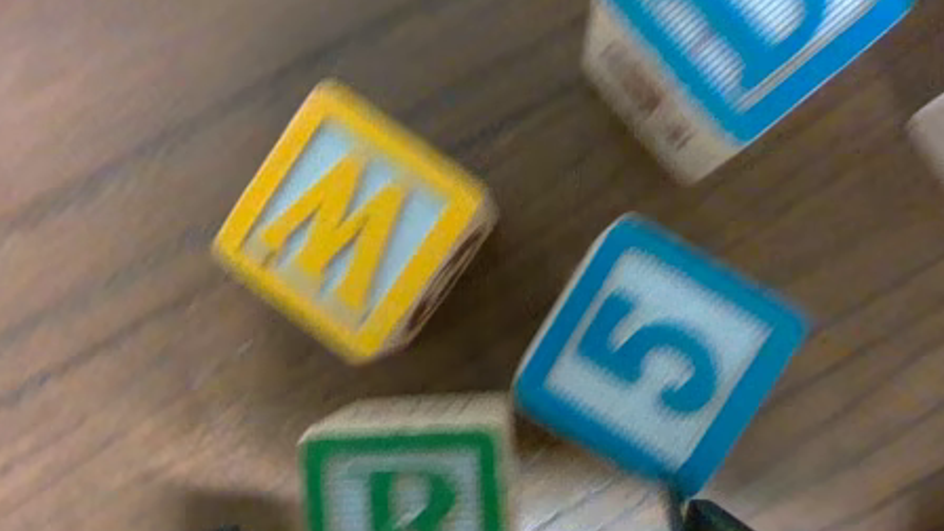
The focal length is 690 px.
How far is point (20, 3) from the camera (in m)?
0.139
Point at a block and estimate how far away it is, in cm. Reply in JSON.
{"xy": [363, 218], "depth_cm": 9.8}
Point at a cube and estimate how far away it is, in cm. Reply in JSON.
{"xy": [662, 348], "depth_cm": 9.3}
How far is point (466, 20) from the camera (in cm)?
12.8
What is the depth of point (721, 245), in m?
0.123
